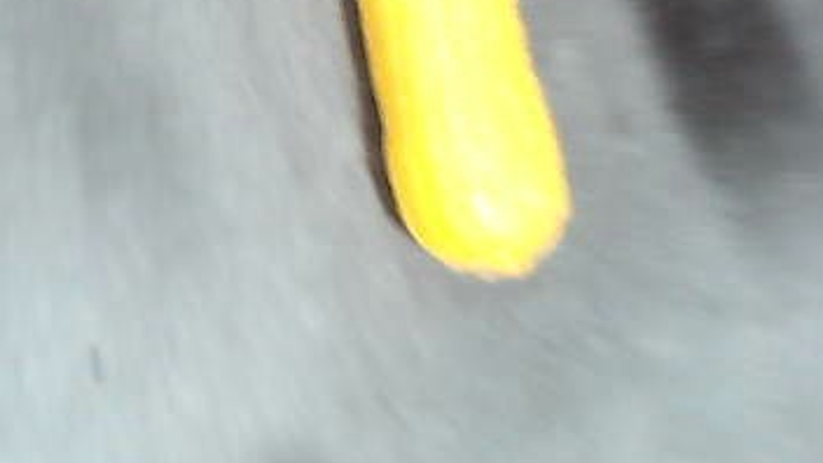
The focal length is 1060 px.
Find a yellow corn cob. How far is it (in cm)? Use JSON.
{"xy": [468, 122], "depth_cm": 28.3}
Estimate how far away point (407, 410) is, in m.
0.313
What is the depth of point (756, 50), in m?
0.373
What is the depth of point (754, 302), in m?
0.364
